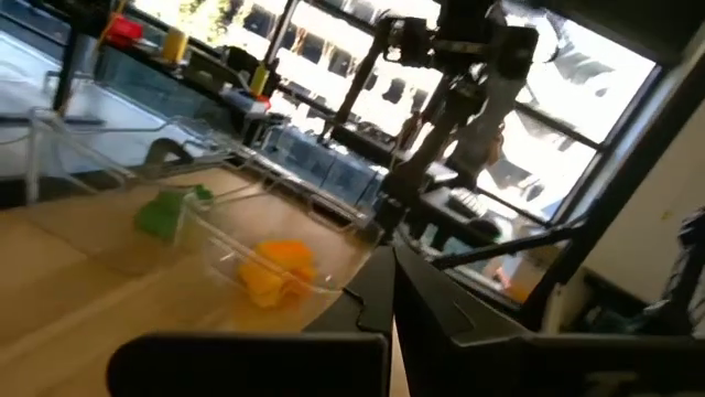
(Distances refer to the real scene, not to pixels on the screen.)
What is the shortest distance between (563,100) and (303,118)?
2.468 metres

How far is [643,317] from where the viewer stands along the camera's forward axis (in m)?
0.749

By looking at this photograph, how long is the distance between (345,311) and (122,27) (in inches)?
105.82

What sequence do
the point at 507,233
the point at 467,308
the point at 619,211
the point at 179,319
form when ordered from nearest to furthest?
the point at 467,308 < the point at 179,319 < the point at 619,211 < the point at 507,233

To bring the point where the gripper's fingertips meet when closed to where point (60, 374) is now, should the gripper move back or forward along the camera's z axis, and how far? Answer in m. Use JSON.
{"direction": "forward", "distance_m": 0.140}

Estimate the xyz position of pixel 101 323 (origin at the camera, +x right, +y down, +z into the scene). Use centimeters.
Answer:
(-22.1, 10.6, 30.5)

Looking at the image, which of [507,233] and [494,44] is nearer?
[494,44]

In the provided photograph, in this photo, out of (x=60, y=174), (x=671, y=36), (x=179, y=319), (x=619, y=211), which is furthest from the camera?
(x=671, y=36)

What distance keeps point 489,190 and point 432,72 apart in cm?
327.6

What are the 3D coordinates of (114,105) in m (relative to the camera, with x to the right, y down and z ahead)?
(-2.469, -0.982, 3.595)

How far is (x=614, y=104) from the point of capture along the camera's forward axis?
10.421 feet

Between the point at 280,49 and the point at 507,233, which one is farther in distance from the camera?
the point at 280,49

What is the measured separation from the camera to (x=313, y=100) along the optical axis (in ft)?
11.612

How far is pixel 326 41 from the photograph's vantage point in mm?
3469

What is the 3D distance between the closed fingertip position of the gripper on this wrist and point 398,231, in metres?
0.678

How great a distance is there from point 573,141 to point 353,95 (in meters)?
2.896

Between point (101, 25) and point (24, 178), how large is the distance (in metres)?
2.185

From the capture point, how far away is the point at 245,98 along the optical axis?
2073 millimetres

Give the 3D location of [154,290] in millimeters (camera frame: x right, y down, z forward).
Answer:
(-211, 93, 370)

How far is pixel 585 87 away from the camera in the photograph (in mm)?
3206

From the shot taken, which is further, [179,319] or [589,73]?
[589,73]

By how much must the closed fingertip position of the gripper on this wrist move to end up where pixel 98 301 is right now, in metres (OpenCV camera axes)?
(-0.247, 0.073, 0.215)

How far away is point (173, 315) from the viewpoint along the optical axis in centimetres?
35.0

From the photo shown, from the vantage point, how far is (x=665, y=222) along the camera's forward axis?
2942 mm

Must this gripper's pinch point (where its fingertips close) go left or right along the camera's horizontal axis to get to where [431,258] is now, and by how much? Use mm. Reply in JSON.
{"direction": "right", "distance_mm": 157}

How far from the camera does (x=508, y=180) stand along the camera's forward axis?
3493mm

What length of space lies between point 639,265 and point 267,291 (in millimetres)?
3662
